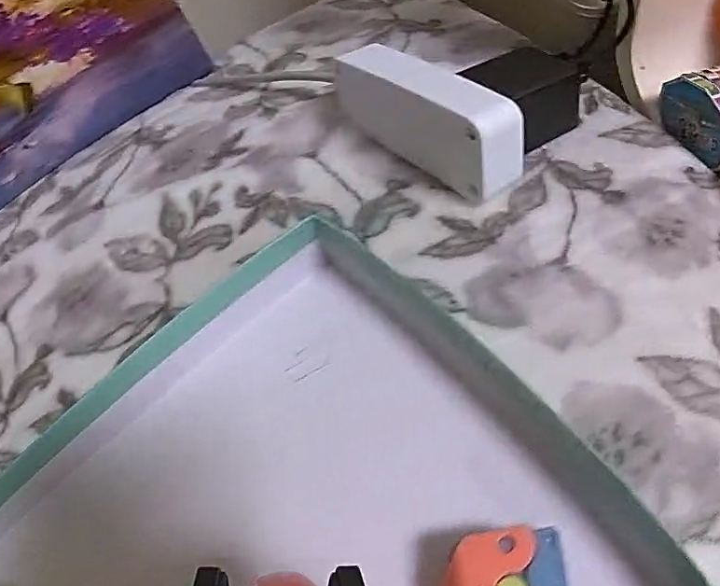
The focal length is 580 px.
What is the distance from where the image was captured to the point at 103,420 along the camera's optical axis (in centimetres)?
23.5

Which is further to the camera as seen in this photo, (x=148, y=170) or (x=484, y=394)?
(x=148, y=170)

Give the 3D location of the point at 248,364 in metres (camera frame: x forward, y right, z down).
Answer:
(0.249, -0.049, 0.031)

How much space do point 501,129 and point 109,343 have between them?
221 mm

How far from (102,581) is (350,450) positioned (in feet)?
0.395

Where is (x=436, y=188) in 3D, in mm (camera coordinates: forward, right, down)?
(292, 39, -55)

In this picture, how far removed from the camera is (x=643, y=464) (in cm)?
18.9

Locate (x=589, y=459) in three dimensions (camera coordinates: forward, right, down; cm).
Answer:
(17.1, 7.6, 4.9)

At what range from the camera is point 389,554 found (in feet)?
0.614

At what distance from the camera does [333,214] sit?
0.296 m

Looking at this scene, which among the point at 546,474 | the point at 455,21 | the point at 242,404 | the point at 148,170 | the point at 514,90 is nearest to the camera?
the point at 546,474

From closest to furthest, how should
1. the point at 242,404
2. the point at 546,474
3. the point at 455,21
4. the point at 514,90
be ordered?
the point at 546,474 → the point at 242,404 → the point at 514,90 → the point at 455,21

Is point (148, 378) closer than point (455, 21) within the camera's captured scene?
Yes

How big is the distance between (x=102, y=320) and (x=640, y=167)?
30.0 centimetres

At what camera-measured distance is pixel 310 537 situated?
197mm

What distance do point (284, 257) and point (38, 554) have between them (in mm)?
180

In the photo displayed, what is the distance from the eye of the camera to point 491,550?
0.530 ft

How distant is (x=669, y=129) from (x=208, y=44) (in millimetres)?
364

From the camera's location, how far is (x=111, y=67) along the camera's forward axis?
1.266ft

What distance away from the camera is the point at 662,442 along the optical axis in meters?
0.192

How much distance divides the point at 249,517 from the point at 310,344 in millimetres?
79

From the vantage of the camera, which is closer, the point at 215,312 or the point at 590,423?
the point at 590,423

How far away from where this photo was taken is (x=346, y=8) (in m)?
0.437
